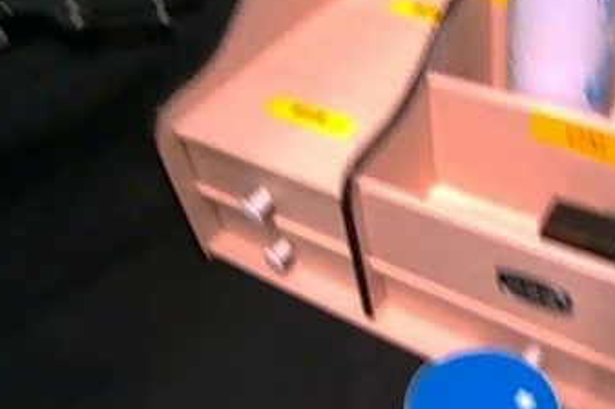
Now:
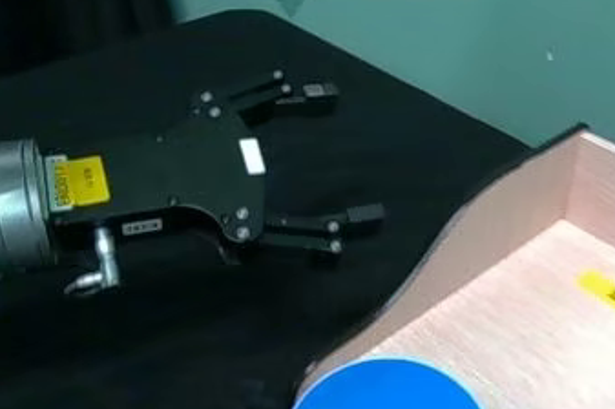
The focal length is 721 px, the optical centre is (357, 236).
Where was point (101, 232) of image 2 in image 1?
out of view
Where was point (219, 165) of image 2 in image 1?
out of view
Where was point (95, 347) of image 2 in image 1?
out of view
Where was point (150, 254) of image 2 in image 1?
[27, 122]
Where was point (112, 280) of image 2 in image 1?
out of view
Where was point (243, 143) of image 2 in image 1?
out of view
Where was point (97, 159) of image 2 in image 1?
out of view
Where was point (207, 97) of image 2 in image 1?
out of view
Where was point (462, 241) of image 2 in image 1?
out of view
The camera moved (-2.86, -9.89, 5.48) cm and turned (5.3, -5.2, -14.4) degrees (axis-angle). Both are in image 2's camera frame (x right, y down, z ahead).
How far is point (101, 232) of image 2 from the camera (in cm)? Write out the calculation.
Same point in image 1: out of view, so can't triangulate
Estimated depth ≈ 31.6 cm
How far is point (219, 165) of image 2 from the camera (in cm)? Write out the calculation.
Same point in image 1: out of view, so can't triangulate
Estimated depth ≈ 33.6 cm
